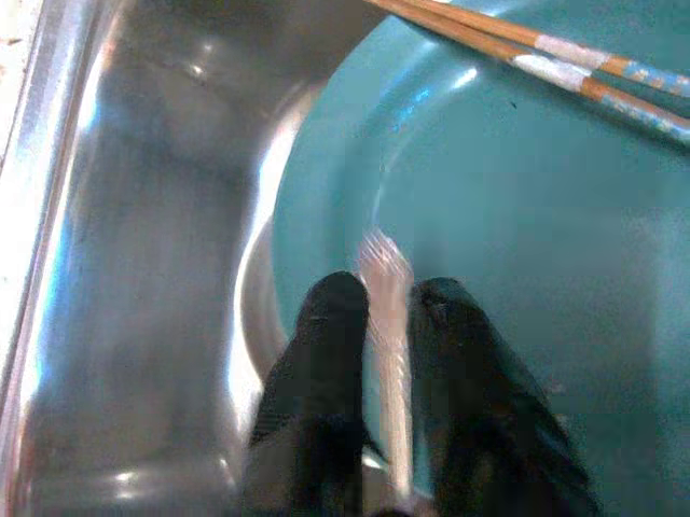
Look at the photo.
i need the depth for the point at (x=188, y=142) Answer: 30.4 cm.
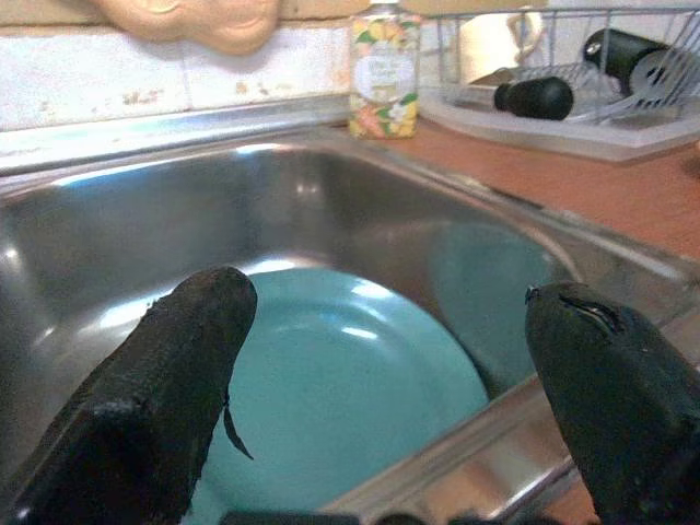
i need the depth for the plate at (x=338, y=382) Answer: 32.4 cm.
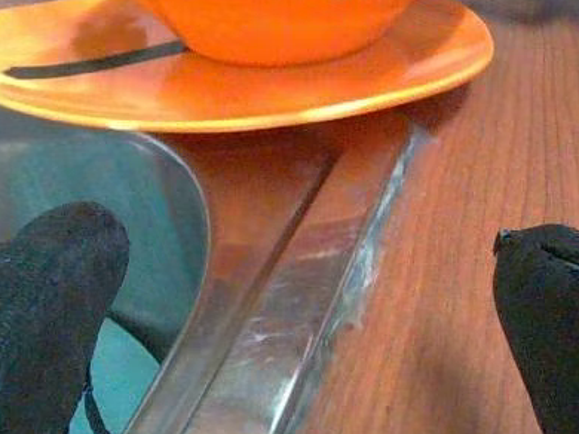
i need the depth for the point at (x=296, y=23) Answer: 20.9 cm.
